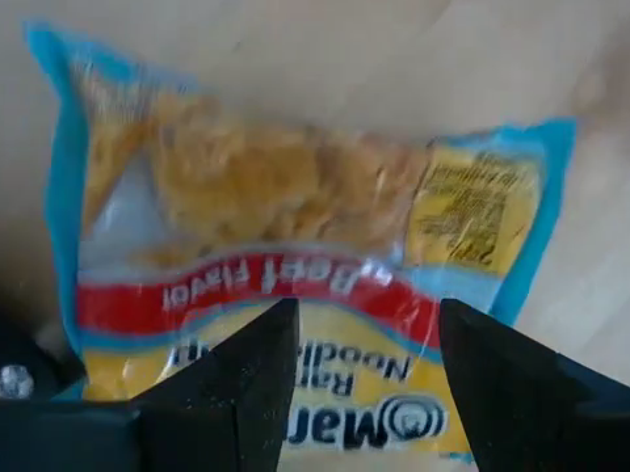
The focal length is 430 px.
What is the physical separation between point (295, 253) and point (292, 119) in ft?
0.14

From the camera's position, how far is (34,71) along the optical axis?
0.391 feet

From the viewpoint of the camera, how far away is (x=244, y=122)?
12.8cm

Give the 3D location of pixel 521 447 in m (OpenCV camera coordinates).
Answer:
(0.033, 0.034, 0.066)

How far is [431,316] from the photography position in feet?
0.42

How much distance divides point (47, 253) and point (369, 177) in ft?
0.33

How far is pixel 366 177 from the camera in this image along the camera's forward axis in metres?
0.12

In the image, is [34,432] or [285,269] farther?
[285,269]

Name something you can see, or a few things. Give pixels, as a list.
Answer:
- beef-flavor packet [286, 289]

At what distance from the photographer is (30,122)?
0.401 feet

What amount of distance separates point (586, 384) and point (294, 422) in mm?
88

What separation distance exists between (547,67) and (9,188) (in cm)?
17.7

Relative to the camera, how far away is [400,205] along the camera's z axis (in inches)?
4.78

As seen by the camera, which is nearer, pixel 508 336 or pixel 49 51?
pixel 508 336

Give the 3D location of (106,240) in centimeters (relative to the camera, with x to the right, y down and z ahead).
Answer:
(-5.8, 0.1, 11.9)

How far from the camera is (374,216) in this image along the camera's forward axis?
12.1 centimetres

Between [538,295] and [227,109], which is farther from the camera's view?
[538,295]

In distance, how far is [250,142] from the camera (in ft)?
0.39
